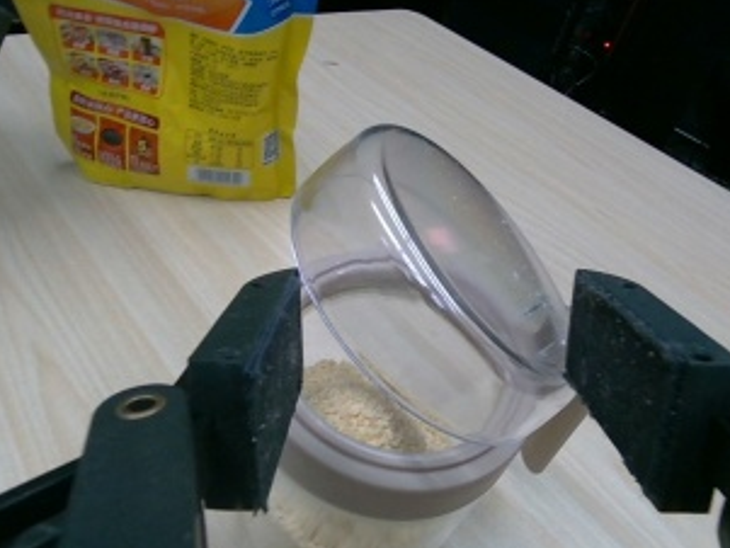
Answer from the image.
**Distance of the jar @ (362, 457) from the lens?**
Around 0.116 meters.

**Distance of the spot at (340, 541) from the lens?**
Around 0.135 meters.

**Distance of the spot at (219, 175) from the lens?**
Around 0.305 meters.

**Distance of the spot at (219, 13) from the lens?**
Around 0.245 meters.

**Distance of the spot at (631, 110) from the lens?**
Around 1.794 meters.

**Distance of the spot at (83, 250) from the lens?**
Around 0.271 meters.

